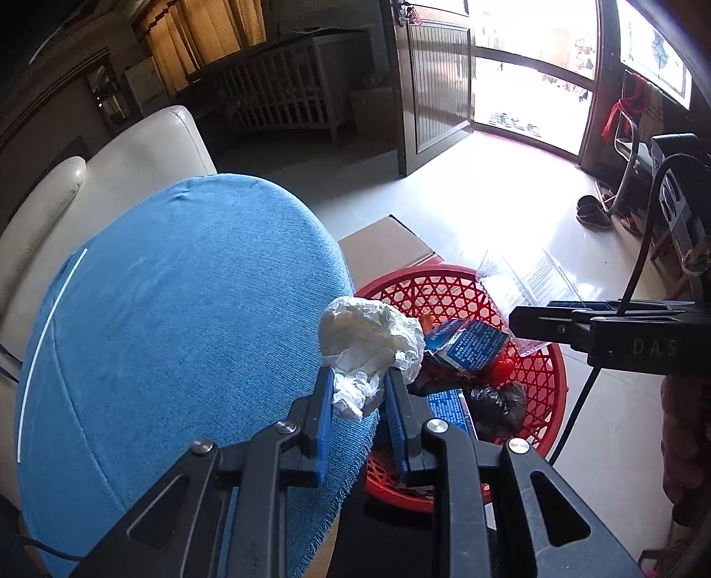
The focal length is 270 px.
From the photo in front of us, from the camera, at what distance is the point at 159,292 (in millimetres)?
266

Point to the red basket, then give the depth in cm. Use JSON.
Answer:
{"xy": [537, 383], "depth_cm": 22.9}

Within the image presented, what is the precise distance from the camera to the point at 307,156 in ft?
5.51

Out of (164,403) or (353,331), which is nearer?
(353,331)

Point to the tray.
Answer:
(524, 278)

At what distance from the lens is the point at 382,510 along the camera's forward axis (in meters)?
0.17

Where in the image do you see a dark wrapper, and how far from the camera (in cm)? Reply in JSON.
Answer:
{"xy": [498, 405], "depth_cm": 23.5}

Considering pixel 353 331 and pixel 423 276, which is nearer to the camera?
pixel 353 331

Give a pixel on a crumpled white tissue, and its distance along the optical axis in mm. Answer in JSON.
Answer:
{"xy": [371, 338], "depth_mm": 123}

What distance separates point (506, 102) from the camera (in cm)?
154.6

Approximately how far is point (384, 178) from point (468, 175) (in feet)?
1.59

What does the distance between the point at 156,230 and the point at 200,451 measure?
0.45 m

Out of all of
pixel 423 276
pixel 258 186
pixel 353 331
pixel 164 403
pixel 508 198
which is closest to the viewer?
pixel 353 331

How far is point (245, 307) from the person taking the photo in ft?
0.76

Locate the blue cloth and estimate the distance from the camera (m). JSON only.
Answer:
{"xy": [178, 320], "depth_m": 0.237}

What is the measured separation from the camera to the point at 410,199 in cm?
124.7

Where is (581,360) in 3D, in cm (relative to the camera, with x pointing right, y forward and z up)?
(77.4, 68.3, -19.0)

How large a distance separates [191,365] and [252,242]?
0.479 ft

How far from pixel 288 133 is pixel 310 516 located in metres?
2.32

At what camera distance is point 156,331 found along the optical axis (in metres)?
0.23

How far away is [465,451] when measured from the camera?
0.207 feet

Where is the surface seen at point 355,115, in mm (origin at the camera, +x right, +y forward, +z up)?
(2, 1569, 1318)

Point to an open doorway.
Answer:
(533, 71)
